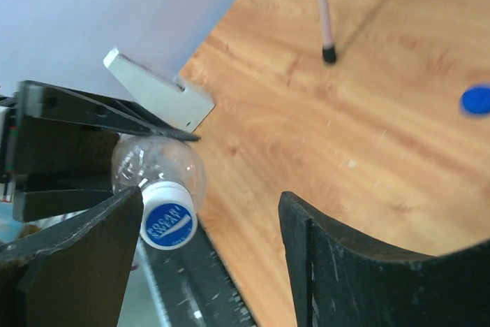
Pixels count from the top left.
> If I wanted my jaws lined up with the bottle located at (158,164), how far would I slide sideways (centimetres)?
I'd say 3.4 cm to the left.
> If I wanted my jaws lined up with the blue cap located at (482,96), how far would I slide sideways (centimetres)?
I'd say 25.6 cm to the right.
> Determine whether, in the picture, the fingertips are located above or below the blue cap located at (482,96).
The fingertips appear below the blue cap located at (482,96) in the picture.
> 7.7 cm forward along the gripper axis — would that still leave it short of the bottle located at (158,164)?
nope
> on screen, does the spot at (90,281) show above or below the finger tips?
The spot at (90,281) appears below the finger tips in the photo.
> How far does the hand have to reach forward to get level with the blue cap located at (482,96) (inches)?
I'd say 5.8 in.
